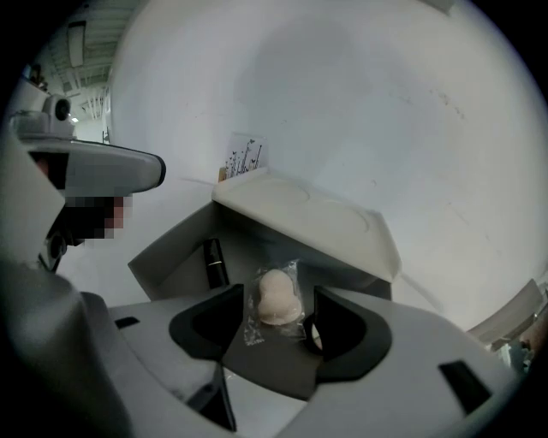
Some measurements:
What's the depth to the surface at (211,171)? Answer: 0.336 m
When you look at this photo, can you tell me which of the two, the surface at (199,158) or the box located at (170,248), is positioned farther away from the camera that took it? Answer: the surface at (199,158)
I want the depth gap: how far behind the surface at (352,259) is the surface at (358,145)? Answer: 0.045 m
